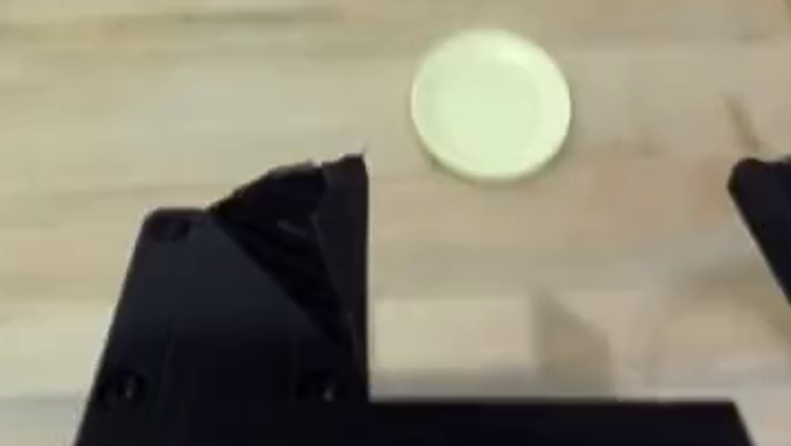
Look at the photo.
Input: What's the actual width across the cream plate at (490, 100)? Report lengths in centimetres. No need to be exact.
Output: 12 centimetres
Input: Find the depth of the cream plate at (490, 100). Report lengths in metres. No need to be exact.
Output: 0.59 metres
